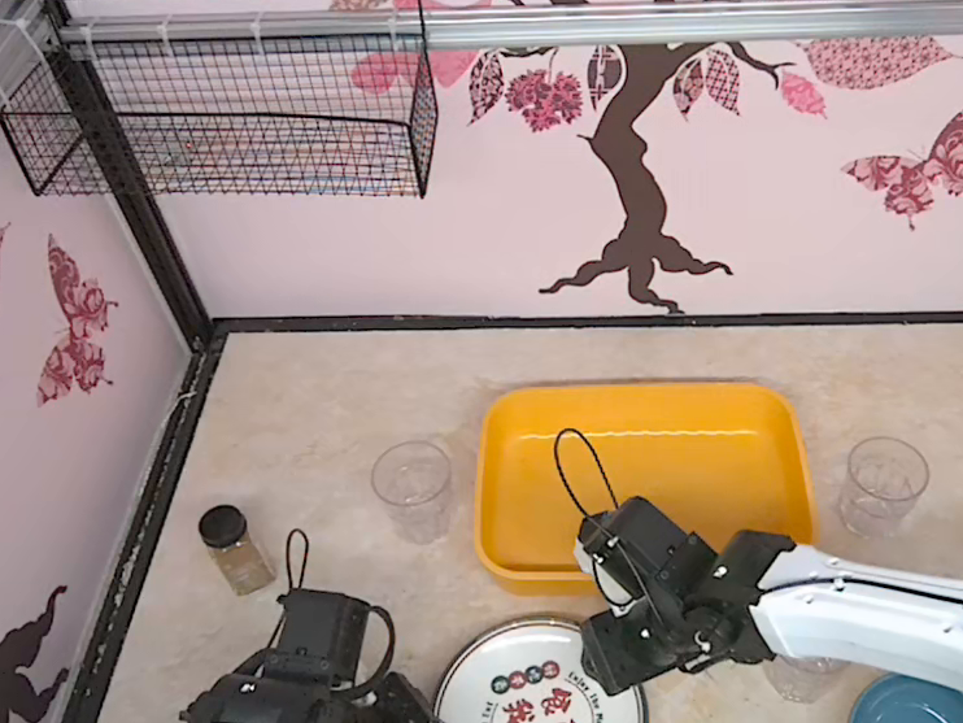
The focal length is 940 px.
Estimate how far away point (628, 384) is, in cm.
118.7
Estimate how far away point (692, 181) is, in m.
1.135
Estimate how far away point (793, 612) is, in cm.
60.1
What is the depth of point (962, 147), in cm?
110.3
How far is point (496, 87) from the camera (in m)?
1.029
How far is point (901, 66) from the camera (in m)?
1.021
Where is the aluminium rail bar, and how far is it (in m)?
(0, 59), 0.825 m
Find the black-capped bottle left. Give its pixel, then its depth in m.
(242, 565), 0.940 m
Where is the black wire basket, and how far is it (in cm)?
(353, 118), 81.7 cm
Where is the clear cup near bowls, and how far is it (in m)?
(802, 680), 0.898 m
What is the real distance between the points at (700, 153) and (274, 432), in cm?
60.8
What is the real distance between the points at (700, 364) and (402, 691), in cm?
59.1
